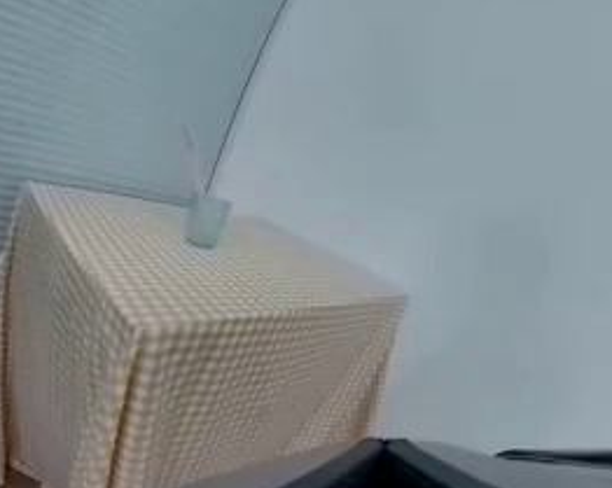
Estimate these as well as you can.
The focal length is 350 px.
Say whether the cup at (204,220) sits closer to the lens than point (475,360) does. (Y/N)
Y
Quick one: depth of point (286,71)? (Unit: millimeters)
1146
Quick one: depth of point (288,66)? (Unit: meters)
1.140
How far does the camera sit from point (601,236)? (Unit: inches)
27.2
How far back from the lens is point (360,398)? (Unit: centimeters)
100.4
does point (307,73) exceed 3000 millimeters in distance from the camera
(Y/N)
N
